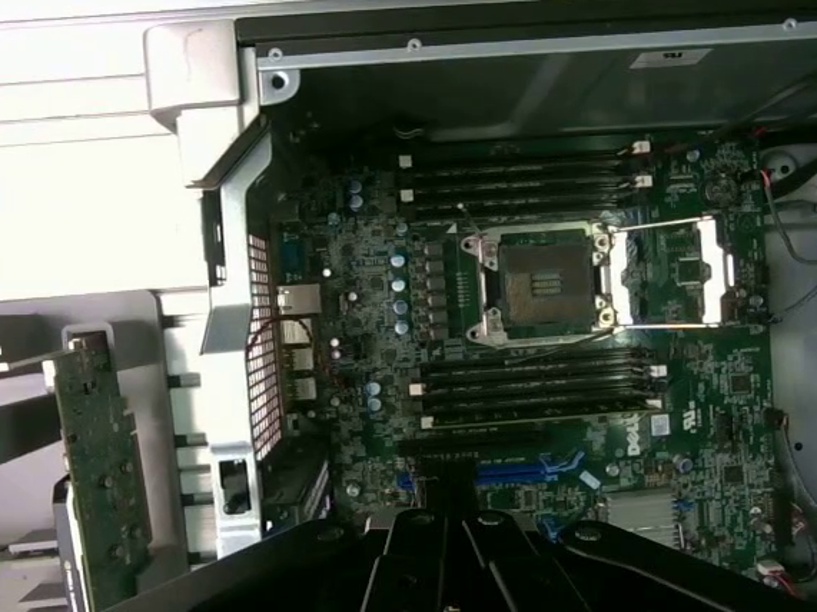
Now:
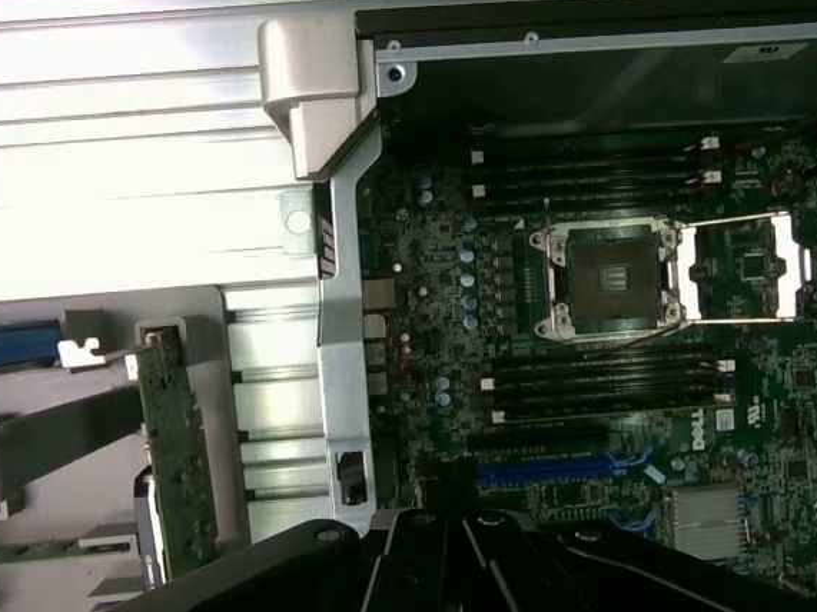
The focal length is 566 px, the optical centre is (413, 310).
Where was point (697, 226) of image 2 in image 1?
[629, 230]
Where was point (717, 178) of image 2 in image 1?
[648, 182]
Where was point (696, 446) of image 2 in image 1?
[631, 452]
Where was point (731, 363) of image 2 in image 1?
[663, 369]
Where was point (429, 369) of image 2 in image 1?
[361, 374]
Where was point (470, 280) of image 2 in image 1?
[400, 285]
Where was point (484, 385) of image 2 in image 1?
[413, 390]
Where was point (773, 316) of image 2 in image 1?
[701, 322]
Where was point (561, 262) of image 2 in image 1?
[493, 266]
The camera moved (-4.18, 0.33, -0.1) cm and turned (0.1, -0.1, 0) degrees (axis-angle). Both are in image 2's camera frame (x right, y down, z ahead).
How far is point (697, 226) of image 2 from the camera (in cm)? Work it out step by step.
Same point in image 1: (629, 230)
Lens distortion: small
Without the rotation = (629, 230) rotated by (-0.1, 0.1, 0) degrees = (630, 231)
Parallax in x = 630 − 697 = -67 px
Pixels from centre = 630 − 413 = 217 px
Depth = (focal length × move right − pixels from centre × move ahead) / parallax = (566 × (-4.18) − 217 × (-0.1)) / (-67) = (-2365.88 − (-21.7)) / (-67) = -2344.18 / (-67) = 35.0 cm
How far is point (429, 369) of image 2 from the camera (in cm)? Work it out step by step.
Same point in image 1: (361, 374)
Lens distortion: small
Without the rotation = (361, 374) rotated by (-0.1, 0.1, 0) degrees = (362, 375)
Parallax in x = 362 − 429 = -67 px
Pixels from centre = 362 − 413 = -51 px
Depth = (focal length × move right − pixels from centre × move ahead) / parallax = (566 × (-4.18) − (-51) × (-0.1)) / (-67) = (-2365.88 − 5.1) / (-67) = -2370.98 / (-67) = 35.4 cm
